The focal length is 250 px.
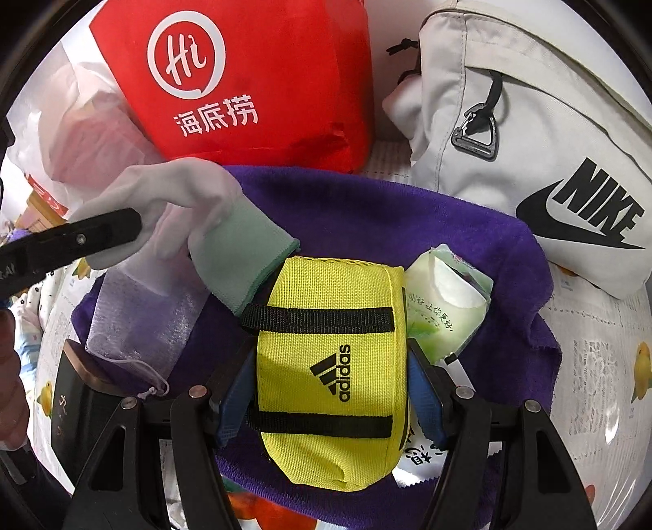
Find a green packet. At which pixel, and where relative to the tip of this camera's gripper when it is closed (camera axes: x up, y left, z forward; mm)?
(444,310), offset (18, -62, 0)

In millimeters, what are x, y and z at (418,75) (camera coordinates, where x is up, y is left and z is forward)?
(165, -71, 147)

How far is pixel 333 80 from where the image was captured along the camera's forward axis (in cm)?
12.5

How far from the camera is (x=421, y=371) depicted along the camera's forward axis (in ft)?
0.290

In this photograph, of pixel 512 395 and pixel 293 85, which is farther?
pixel 293 85

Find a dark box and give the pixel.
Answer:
(69,408)

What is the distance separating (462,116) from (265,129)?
14.7 centimetres

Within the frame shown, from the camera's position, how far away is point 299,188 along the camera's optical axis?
0.194m

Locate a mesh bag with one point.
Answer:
(143, 318)

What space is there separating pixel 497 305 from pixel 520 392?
0.058 meters

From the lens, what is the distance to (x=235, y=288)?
0.154m

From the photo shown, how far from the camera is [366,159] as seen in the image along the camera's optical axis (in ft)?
0.756

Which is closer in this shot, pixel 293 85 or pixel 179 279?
pixel 293 85

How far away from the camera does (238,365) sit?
0.297ft

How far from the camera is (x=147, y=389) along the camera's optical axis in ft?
0.415

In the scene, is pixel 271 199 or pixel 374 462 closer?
pixel 374 462

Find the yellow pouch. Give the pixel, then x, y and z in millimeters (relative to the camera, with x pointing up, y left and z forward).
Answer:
(330, 367), at (-38, 0, 101)

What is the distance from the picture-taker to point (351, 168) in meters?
0.193

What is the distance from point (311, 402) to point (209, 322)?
0.112m

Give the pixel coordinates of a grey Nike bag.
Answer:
[530, 143]

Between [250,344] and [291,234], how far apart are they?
114 mm

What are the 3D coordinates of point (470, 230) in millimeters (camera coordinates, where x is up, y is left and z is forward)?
(32, -97, 153)
